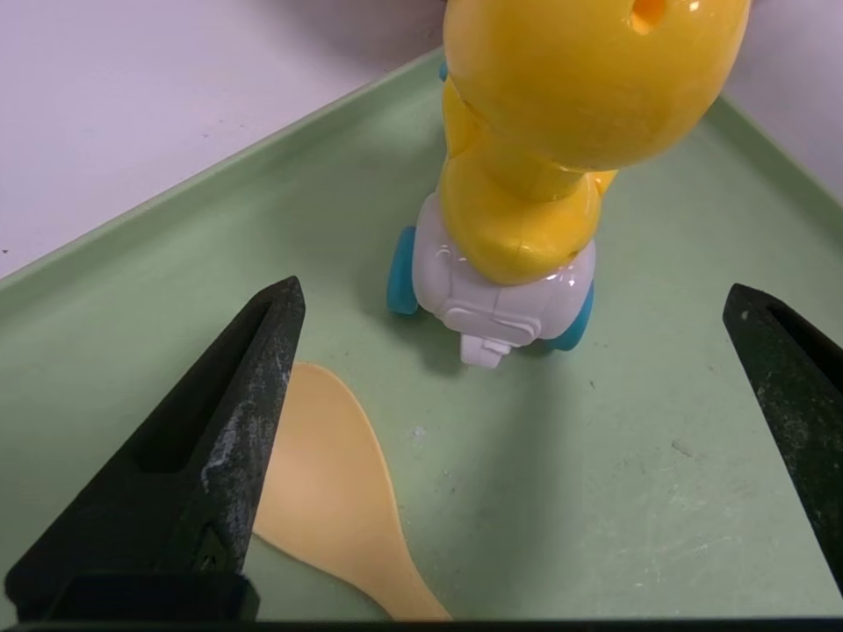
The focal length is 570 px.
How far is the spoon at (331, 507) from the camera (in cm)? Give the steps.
True size ≈ 3.4 cm
Edges: (260, 537), (391, 484)
Size in pixels = √((391 − 260)² + (537 − 484)²) = 141 px
Distance = focal length × true size / size in pixels = 570 × 3.4 / 141 = 13.7 cm
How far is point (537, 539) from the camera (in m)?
0.155
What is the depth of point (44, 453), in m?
0.144
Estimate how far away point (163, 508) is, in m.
0.068
